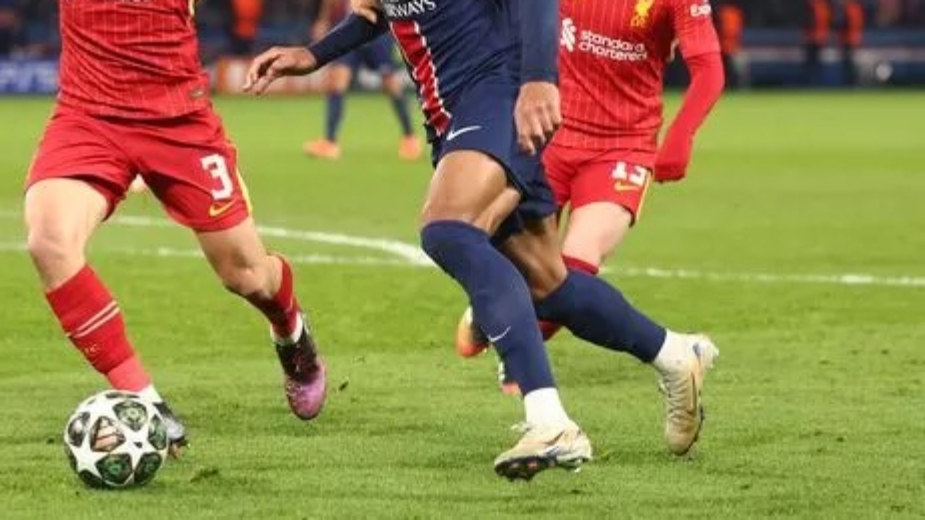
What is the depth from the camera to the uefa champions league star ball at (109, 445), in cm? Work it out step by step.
Opposite edges: (62, 440), (169, 440)
True span across the line of sight ≈ 28.8 cm
Span in the image = 169 - 62 = 107 px
Focal length ≈ 5070 px
Depth = focal length · true span / span in the image = 5070 · 28.8 / 107 = 1364.6 cm
